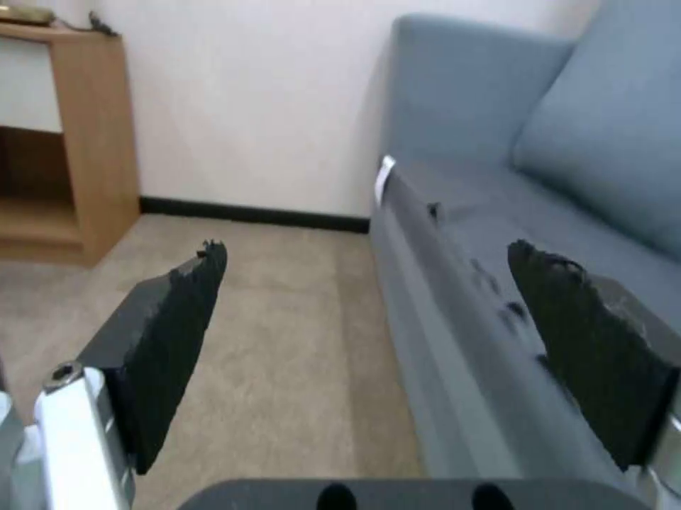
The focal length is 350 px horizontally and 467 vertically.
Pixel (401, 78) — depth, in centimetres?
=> 103.0 cm
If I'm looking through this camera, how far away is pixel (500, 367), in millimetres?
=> 376 mm
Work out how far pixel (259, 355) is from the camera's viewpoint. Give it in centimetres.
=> 77.1 cm
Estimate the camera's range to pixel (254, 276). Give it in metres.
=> 1.009 m
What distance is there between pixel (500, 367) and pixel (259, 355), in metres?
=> 0.538 m
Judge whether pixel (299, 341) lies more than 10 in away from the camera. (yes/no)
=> yes
